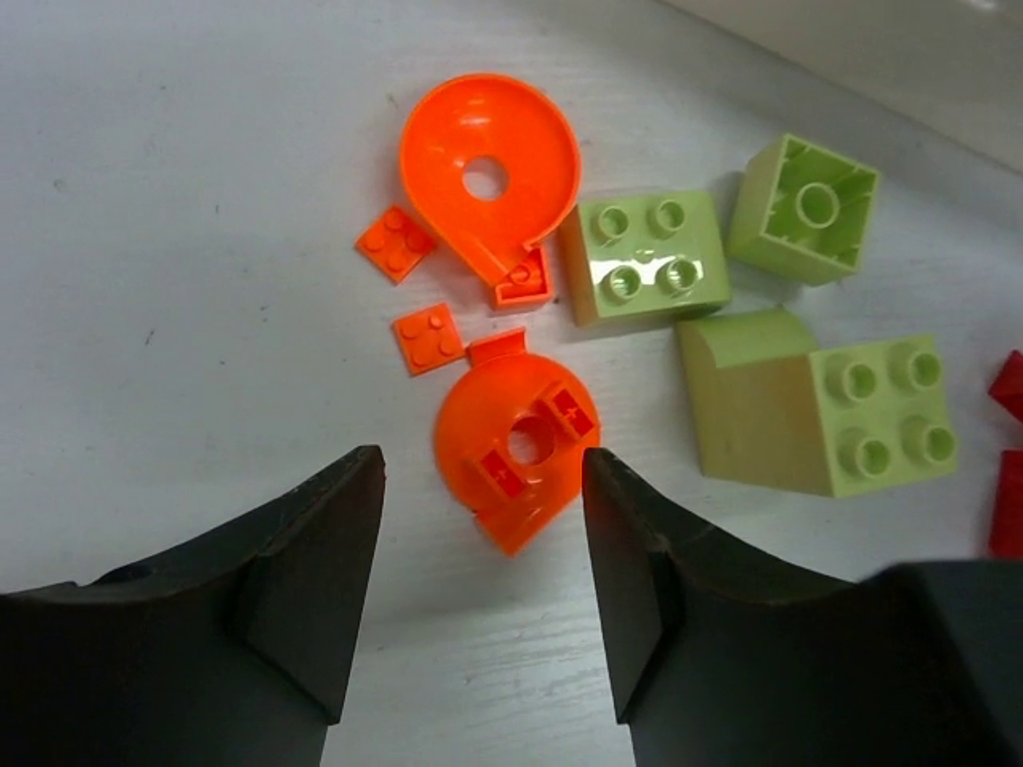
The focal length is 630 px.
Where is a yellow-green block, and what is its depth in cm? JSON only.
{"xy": [843, 422], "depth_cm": 13.1}
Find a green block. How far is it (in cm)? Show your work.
Position in the image: (804, 206)
Opposite edges: (785, 277), (823, 148)
Apparent size = sqrt((823 - 785)^2 + (277 - 148)^2) = 134 px
Real size ≈ 3.6 cm
Depth = focal length * real size / apparent size = 630 * 3.6 / 134 = 16.9 cm
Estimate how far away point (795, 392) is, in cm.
13.7
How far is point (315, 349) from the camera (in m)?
0.168
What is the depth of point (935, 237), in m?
0.206
